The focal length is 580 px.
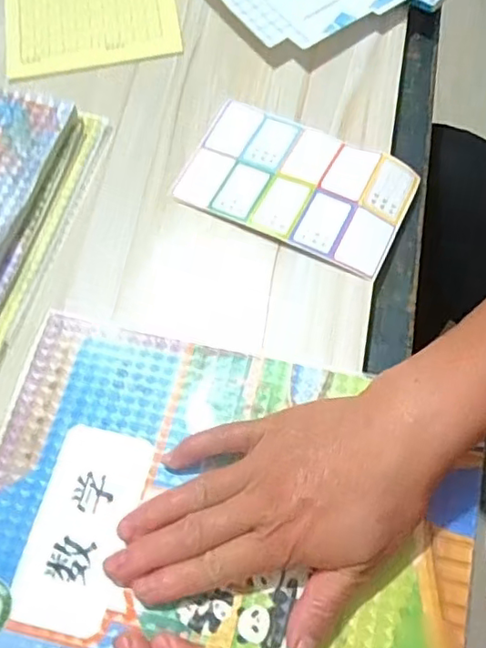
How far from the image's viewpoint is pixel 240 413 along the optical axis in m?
0.32

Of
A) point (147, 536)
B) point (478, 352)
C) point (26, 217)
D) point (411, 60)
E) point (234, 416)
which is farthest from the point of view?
point (411, 60)

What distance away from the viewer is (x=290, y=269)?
358mm

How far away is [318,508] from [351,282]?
14.4 cm

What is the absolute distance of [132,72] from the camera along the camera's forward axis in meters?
0.43

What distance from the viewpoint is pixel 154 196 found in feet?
1.29

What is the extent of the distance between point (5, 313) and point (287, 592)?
9.07 inches

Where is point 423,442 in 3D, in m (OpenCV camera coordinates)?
(0.082, 0.054, 0.255)

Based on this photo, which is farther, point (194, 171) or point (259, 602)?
point (194, 171)

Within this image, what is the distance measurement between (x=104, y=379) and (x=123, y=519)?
8.1 centimetres

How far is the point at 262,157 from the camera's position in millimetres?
388

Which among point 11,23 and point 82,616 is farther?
point 11,23

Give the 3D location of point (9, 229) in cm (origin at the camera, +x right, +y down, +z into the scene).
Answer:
(-14.4, -5.9, 37.5)

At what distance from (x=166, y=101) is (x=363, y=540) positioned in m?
0.33

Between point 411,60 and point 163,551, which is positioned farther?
point 411,60

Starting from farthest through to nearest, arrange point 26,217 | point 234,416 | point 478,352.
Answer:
point 26,217 → point 234,416 → point 478,352

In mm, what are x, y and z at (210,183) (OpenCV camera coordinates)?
(-21, -94, 387)

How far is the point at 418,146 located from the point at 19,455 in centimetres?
32.9

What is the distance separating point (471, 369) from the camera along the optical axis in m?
0.26

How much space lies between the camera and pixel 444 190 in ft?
1.66

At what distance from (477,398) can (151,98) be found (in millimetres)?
312

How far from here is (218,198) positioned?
38.2 cm

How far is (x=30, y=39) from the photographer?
0.45 m
